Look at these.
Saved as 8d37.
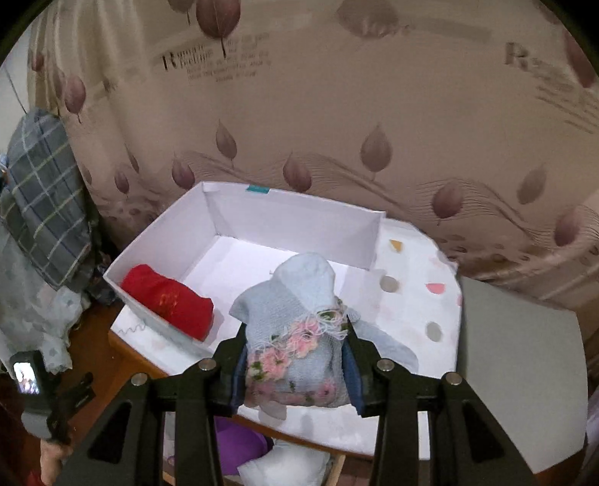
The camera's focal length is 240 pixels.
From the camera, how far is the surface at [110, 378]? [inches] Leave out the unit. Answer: 23.1
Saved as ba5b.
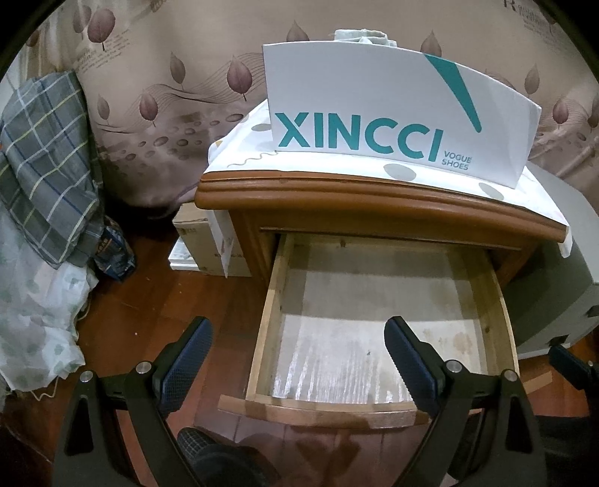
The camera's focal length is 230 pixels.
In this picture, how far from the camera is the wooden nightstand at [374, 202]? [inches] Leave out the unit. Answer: 7.2
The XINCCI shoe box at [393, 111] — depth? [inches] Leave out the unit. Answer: 6.5
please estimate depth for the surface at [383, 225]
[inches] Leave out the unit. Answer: 9.2
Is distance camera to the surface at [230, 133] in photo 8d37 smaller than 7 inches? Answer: No
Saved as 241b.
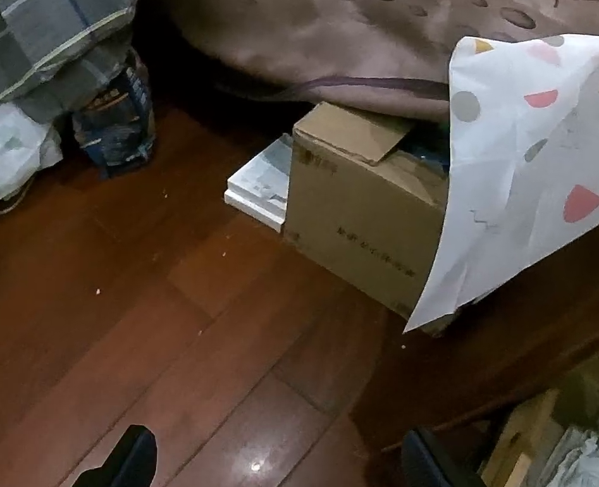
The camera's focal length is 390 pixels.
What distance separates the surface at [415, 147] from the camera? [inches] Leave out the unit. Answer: 20.0
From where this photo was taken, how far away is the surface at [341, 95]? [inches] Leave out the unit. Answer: 20.3
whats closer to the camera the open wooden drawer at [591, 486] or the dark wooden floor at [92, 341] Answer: open wooden drawer
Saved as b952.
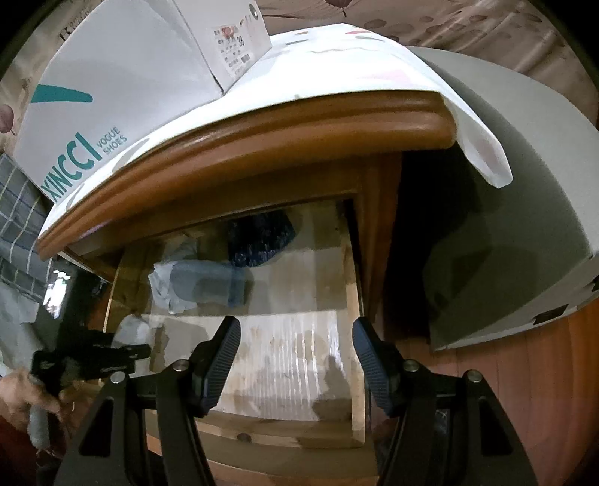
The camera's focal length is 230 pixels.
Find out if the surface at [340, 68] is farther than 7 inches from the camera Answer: No
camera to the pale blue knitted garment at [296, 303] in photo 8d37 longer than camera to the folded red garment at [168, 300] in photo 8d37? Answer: No
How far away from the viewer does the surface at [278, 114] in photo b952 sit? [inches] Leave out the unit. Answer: 3.1
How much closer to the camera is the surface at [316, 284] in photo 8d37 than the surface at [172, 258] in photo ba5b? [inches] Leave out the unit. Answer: 24.6
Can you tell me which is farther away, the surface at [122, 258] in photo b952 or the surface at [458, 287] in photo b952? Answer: surface at [122, 258] in photo b952
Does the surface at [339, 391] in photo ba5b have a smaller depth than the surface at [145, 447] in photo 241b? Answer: No
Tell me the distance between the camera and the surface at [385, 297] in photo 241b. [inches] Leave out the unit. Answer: 23.5
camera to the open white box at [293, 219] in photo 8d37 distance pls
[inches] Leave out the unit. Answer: 13.8
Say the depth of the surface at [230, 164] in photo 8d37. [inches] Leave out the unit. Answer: 19.2
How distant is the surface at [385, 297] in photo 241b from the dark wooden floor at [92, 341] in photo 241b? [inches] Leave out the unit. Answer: 18.3
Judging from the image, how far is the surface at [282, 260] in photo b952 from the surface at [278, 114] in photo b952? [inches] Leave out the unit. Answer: 9.3
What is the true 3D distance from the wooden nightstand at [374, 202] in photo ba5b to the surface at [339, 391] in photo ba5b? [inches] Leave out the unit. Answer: 9.5
